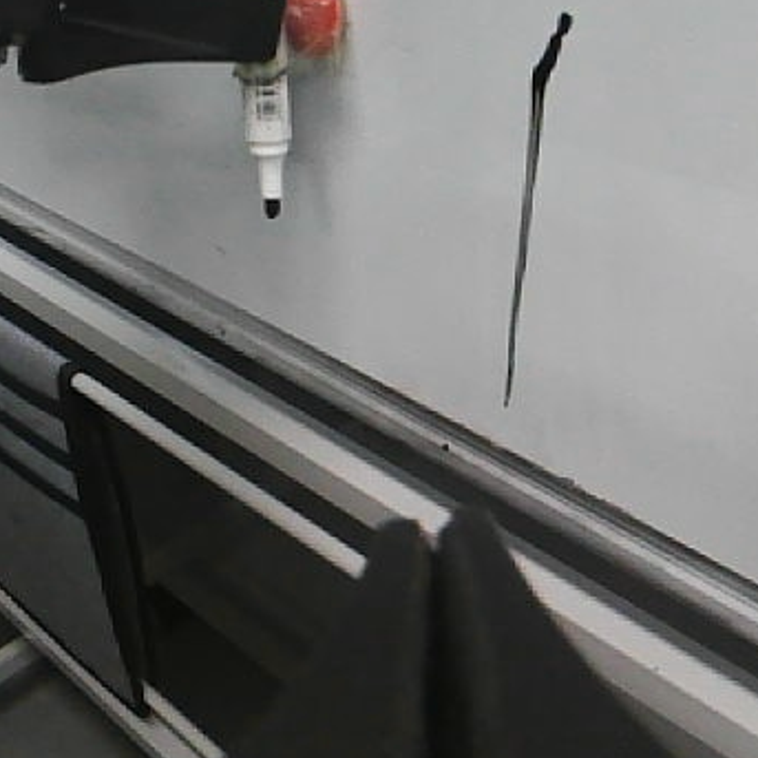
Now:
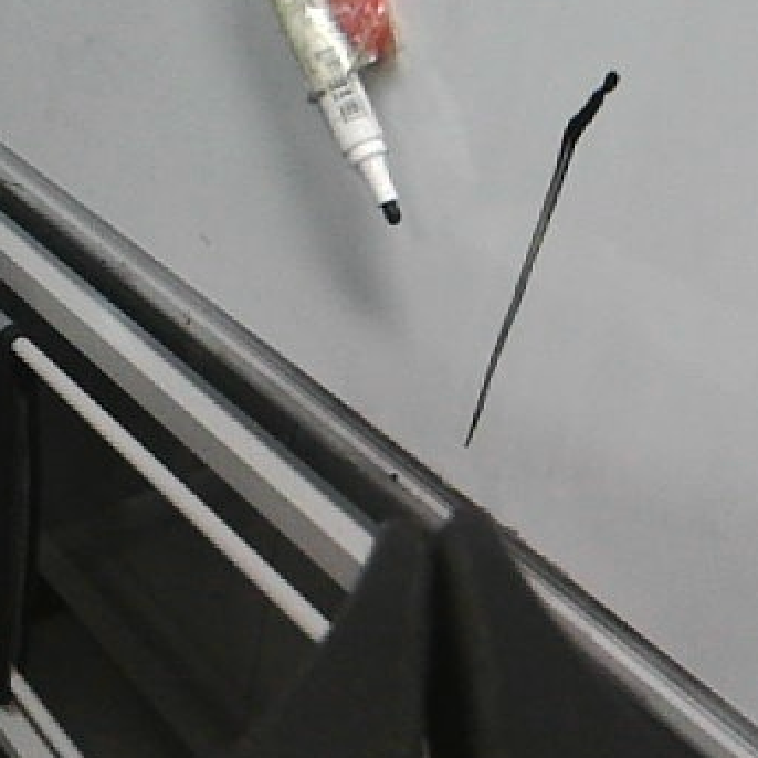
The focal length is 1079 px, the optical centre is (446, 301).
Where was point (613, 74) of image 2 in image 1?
[565, 15]
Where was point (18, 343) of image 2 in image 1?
[77, 379]
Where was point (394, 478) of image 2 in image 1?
[446, 448]
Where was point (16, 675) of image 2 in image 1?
[149, 688]
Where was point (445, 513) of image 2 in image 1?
[502, 475]
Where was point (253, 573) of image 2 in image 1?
[337, 561]
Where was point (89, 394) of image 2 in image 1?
[151, 416]
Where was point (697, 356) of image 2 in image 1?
[710, 279]
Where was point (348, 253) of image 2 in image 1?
[355, 238]
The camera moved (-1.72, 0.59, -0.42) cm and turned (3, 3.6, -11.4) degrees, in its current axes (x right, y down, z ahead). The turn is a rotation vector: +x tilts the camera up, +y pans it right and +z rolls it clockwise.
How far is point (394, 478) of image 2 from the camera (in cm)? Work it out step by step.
In image 1: (446, 448)
Lens distortion: small
Corrected for the turn = (446, 448) rotated by (-3, -3.6, 11.4) degrees = (343, 496)
Parallax in x = 343 − 394 = -51 px
Pixels from centre = 343 − 446 = -103 px
Depth = (focal length × move right − pixels from centre × move ahead) ÷ parallax = (1079 × (-1.72) − (-103) × (-0.42)) ÷ (-51) = (-1855.88 − 43.26) ÷ (-51) = -1899.14 ÷ (-51) = 37.2 cm
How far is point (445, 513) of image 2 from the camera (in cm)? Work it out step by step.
In image 1: (502, 475)
Lens distortion: small
Corrected for the turn = (502, 475) rotated by (-3, -3.6, 11.4) degrees = (393, 534)
Parallax in x = 393 − 445 = -52 px
Pixels from centre = 393 − 446 = -53 px
Depth = (focal length × move right − pixels from centre × move ahead) ÷ parallax = (1079 × (-1.72) − (-53) × (-0.42)) ÷ (-52) = (-1855.88 − 22.26) ÷ (-52) = -1878.14 ÷ (-52) = 36.1 cm
